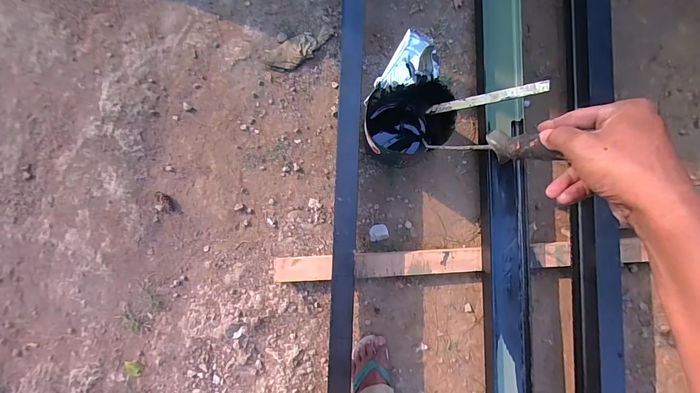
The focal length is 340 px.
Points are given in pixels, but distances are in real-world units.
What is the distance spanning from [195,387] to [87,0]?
1.154 meters

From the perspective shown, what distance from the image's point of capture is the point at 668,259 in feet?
0.801

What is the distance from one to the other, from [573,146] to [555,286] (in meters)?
0.776

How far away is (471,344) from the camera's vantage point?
2.969 feet

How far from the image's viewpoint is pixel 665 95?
0.913 meters

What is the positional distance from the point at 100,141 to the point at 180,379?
0.702 meters

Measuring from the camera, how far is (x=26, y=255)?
94.3 centimetres

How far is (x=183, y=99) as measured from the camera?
3.165 feet

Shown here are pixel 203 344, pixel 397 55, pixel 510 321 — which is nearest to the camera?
pixel 397 55

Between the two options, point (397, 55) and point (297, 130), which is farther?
point (297, 130)

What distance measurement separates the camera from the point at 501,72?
2.811 feet

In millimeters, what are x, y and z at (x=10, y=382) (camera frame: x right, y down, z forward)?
(-922, 505, 918)

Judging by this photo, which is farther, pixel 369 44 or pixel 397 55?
pixel 369 44

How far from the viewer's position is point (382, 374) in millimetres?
863

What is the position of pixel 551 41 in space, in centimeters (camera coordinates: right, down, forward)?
(54.9, -42.2, 92.2)

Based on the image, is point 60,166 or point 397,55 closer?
point 397,55

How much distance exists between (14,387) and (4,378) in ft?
0.141

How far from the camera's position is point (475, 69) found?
3.019ft

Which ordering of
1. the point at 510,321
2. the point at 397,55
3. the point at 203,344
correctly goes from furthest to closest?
the point at 203,344
the point at 510,321
the point at 397,55

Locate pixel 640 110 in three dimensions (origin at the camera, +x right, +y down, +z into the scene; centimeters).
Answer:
(23.6, -7.0, 27.4)

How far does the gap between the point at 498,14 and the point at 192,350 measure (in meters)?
1.200

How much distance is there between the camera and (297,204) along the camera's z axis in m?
0.932

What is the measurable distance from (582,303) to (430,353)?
40.1 cm
